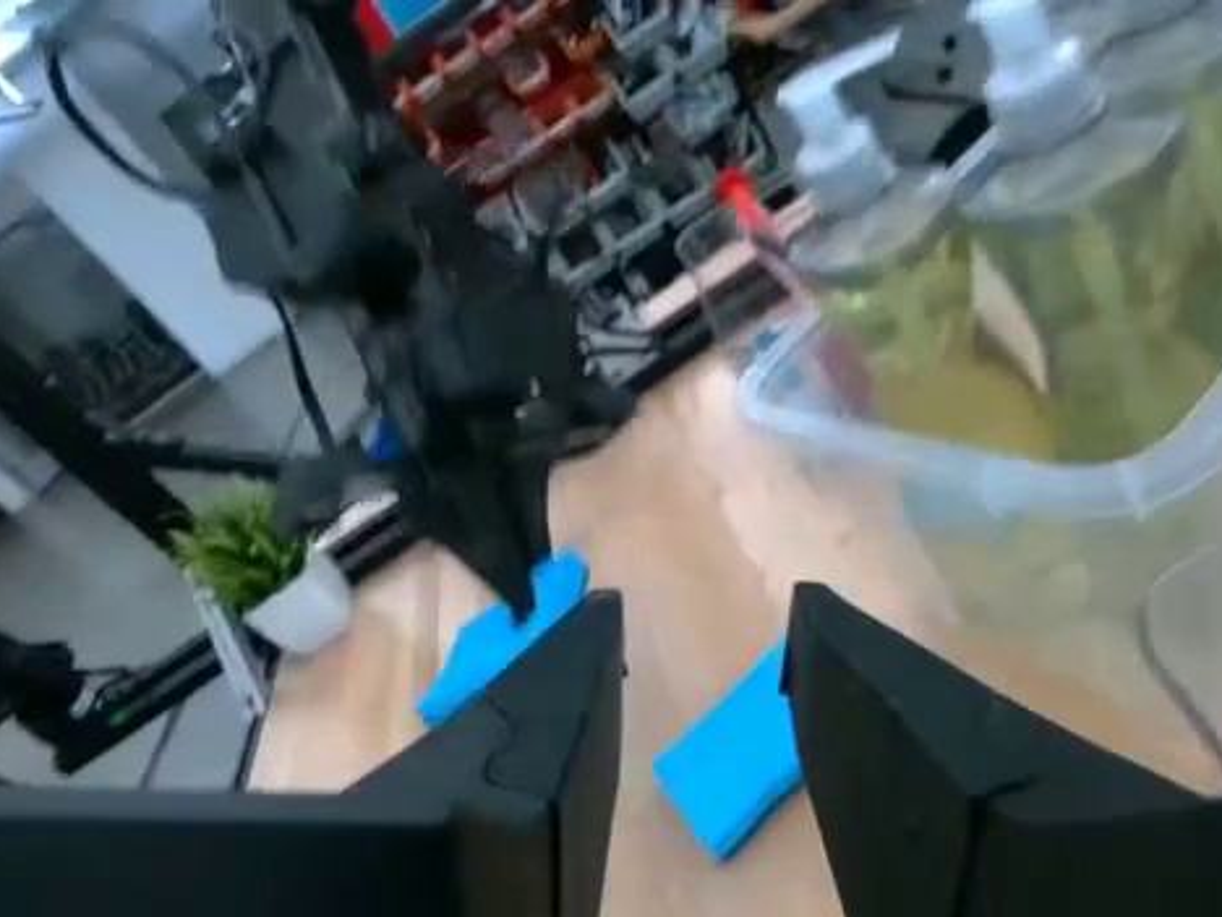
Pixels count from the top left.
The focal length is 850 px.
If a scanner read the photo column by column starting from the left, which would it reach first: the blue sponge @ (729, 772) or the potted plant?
The potted plant

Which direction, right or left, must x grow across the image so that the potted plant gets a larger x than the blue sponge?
Left

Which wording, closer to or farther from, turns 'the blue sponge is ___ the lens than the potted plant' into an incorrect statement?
Farther from

